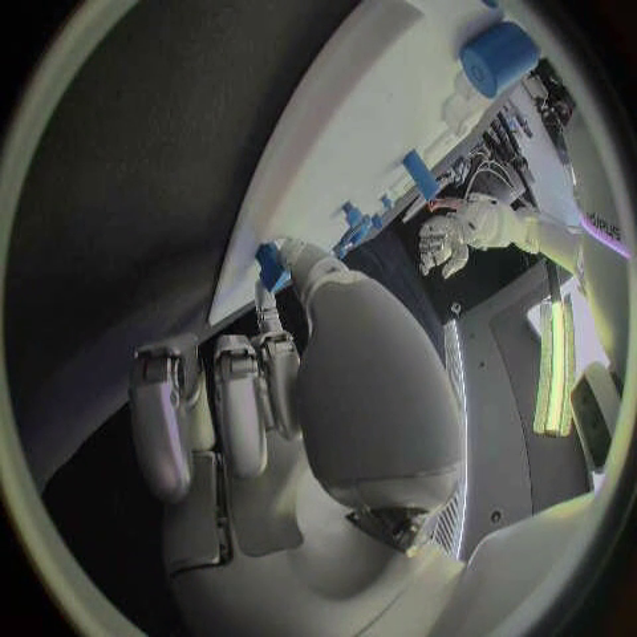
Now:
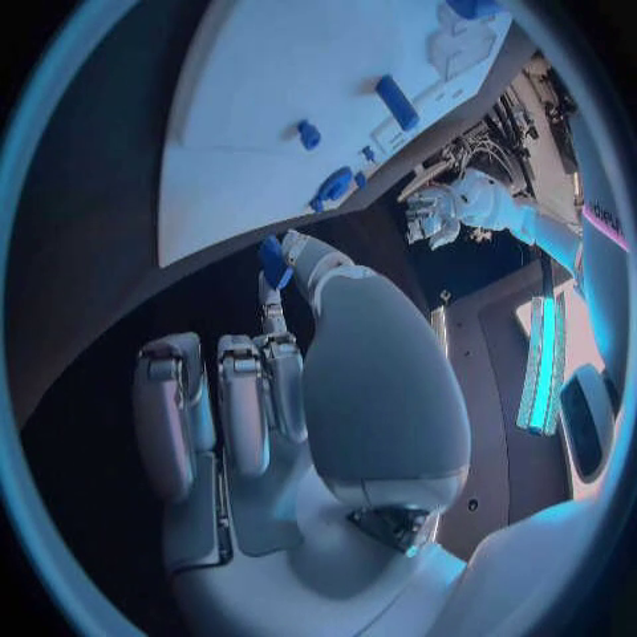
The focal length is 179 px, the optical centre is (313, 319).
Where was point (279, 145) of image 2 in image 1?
[326, 223]
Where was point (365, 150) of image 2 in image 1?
[383, 199]
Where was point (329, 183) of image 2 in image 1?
[352, 232]
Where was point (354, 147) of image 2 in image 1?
[375, 199]
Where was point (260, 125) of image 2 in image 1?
[319, 215]
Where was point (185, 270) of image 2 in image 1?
[226, 320]
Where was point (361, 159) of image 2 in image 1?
[379, 207]
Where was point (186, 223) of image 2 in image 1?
[239, 288]
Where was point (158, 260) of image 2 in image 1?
[209, 319]
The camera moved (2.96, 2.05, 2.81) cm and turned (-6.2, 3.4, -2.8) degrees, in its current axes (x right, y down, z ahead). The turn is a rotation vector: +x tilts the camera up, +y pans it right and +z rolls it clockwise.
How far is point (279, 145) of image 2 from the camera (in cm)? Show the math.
In image 1: (326, 223)
Lens distortion: too large to triangulate
Estimated depth ≈ 9.9 cm
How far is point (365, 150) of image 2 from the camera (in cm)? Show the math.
In image 1: (383, 199)
Lens distortion: too large to triangulate
Estimated depth ≈ 20.1 cm
